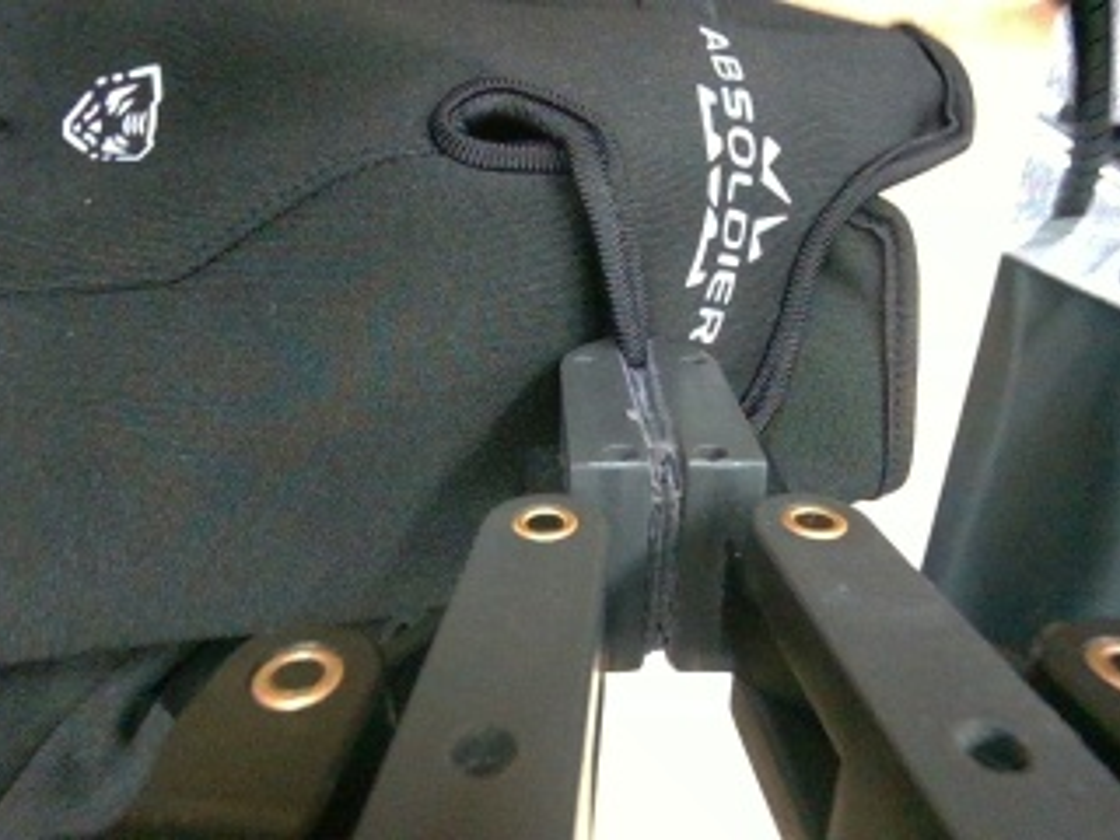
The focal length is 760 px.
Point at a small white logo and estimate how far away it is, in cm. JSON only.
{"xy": [110, 127], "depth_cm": 11.3}
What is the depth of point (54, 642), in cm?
10.3
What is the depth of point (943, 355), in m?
0.16
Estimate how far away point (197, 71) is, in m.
0.12
